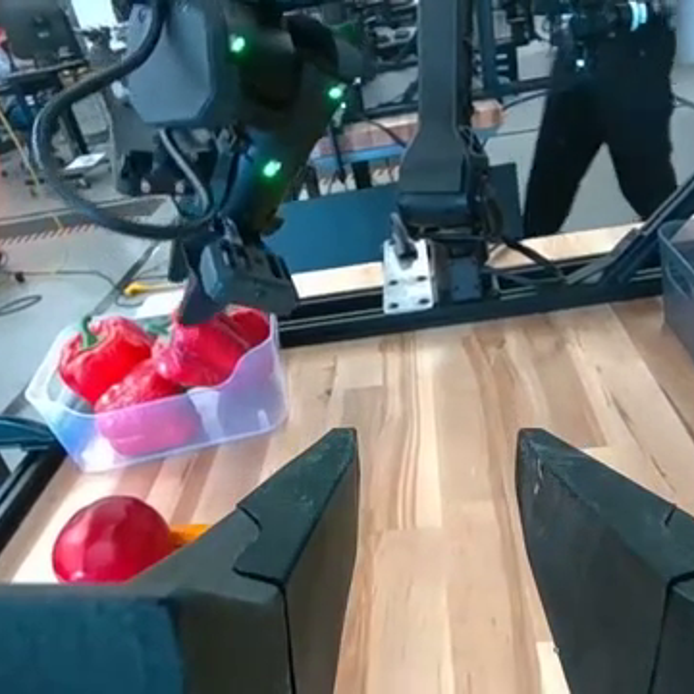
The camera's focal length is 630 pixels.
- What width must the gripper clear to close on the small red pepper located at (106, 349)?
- 7.4 centimetres
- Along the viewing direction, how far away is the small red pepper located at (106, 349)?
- 52.6 centimetres
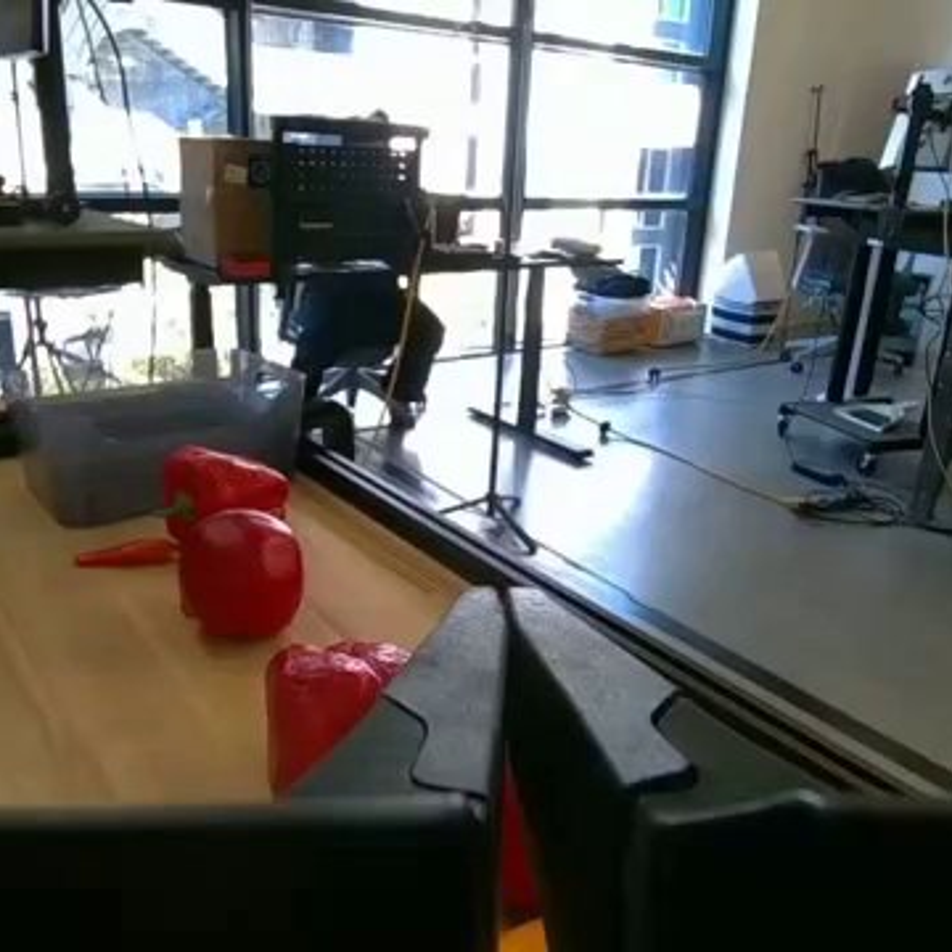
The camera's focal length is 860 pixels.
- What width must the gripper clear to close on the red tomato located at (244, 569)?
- 6.2 centimetres
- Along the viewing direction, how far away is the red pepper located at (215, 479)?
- 51.7 centimetres
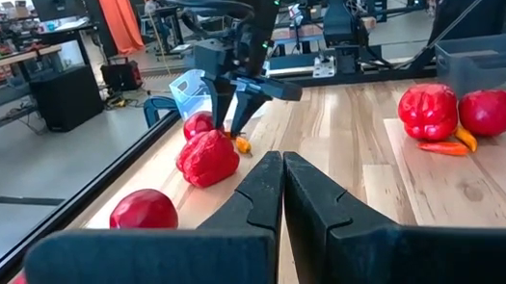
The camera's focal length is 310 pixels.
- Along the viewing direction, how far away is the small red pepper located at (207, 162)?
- 41.8 centimetres
